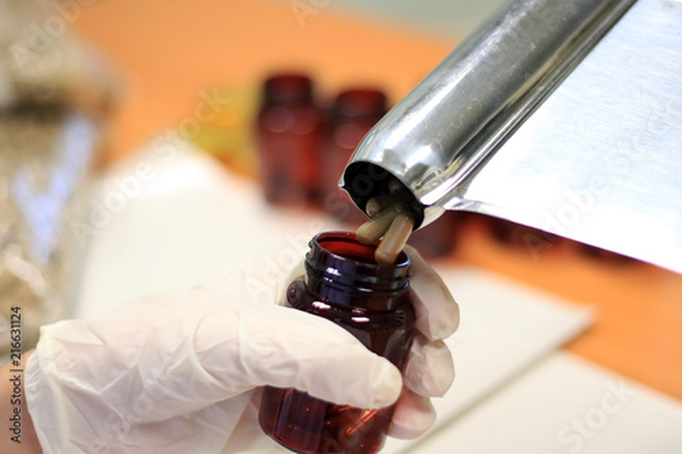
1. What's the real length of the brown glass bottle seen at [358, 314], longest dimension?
around 7.3 cm
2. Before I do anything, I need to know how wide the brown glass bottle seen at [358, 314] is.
around 4.4 cm
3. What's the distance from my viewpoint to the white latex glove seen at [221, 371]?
around 39.3 cm
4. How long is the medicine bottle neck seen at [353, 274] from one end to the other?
around 3.7 cm
